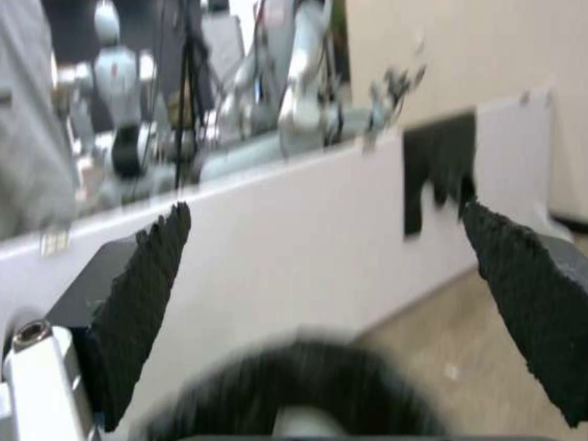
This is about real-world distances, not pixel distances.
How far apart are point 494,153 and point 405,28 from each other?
847 mm

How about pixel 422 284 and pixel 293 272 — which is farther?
pixel 422 284

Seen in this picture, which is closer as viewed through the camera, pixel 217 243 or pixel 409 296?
pixel 217 243

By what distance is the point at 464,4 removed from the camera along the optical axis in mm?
1384

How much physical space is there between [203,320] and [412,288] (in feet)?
1.964

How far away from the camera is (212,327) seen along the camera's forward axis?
73.4 centimetres

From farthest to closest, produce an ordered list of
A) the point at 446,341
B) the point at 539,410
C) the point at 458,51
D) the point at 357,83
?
the point at 357,83 → the point at 458,51 → the point at 446,341 → the point at 539,410

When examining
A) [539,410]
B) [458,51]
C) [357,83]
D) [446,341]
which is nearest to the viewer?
[539,410]

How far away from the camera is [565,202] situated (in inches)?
47.02

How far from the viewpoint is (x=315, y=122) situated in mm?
1056

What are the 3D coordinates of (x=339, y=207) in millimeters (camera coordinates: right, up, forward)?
(112, 24, 828)

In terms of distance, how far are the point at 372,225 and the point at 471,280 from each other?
0.434m

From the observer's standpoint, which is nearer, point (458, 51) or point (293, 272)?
point (293, 272)

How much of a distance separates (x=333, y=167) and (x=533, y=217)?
0.890m

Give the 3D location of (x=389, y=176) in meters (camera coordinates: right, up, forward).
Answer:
(0.254, 0.088, 0.881)

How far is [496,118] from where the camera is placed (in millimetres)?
1044

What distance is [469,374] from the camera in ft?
2.505

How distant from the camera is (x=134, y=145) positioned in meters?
2.221

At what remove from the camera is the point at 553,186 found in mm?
1218

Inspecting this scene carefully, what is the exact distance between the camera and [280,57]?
1.272 m

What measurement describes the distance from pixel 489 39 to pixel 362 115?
0.628 m

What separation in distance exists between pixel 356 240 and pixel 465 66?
98.0cm

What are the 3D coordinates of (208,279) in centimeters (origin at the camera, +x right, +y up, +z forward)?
(-17.9, -9.3, 71.3)
